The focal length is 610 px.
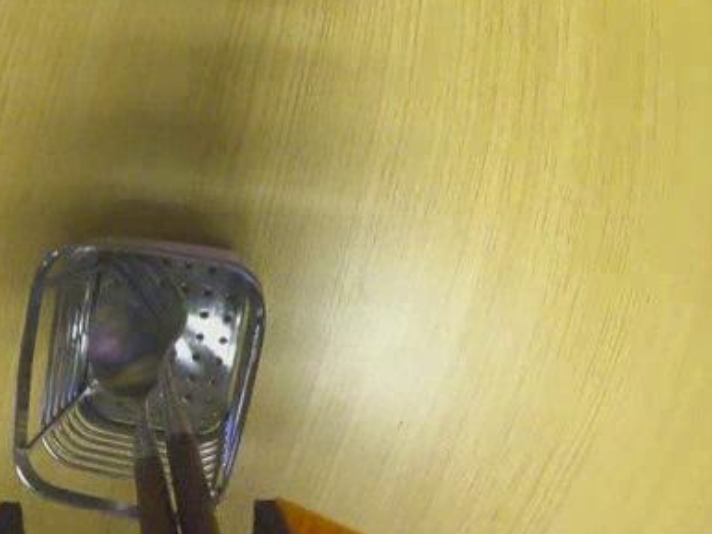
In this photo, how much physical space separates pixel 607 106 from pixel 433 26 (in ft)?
0.334

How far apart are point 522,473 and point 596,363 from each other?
7.5 cm

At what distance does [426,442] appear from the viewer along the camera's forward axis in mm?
291

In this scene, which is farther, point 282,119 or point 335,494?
point 335,494

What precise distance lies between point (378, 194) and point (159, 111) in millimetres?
108

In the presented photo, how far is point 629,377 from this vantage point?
30.6 cm

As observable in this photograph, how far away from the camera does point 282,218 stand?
0.887ft

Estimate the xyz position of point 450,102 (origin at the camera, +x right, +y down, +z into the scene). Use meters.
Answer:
(0.049, -0.087, 0.278)

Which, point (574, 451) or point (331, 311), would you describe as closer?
point (331, 311)

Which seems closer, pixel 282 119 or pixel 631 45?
pixel 282 119

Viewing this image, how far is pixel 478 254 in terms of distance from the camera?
0.286 meters

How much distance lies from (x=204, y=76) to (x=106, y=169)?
6.7 cm

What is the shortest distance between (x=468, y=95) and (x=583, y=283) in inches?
4.64

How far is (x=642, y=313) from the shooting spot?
0.994ft

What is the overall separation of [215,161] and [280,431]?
148 millimetres

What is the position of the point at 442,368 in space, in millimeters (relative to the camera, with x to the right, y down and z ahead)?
(44, 54, 288)

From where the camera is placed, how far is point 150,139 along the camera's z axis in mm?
259

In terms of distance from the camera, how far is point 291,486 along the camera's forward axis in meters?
0.283

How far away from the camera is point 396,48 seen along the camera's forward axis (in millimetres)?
272

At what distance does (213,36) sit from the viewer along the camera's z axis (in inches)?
10.20

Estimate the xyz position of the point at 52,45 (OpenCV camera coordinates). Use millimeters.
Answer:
(-137, -126, 247)
